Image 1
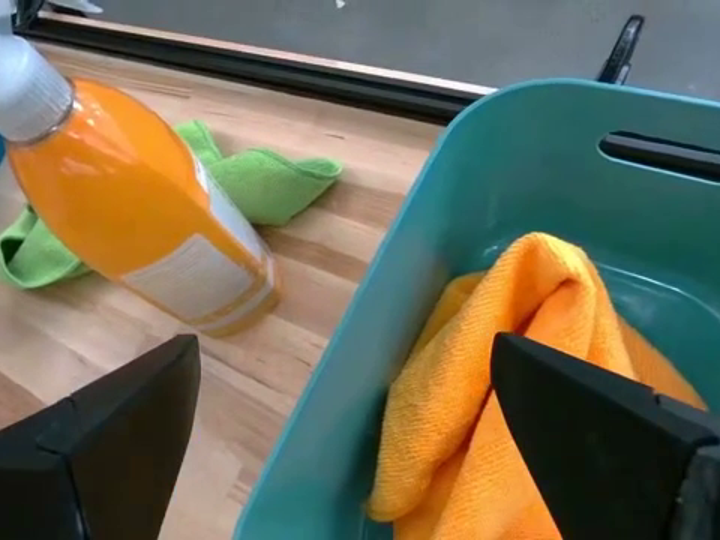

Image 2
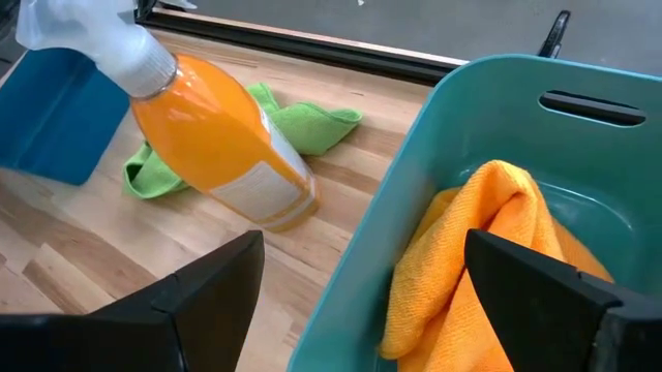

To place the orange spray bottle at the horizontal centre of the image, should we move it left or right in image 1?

Right.

